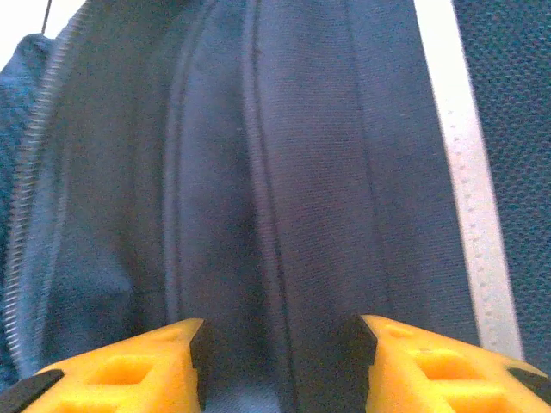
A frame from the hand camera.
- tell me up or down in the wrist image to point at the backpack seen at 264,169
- up
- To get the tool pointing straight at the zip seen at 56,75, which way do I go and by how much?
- left 64 mm, up 64 mm
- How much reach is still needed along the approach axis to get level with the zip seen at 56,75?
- 33 mm
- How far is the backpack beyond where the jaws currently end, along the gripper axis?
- 17 mm
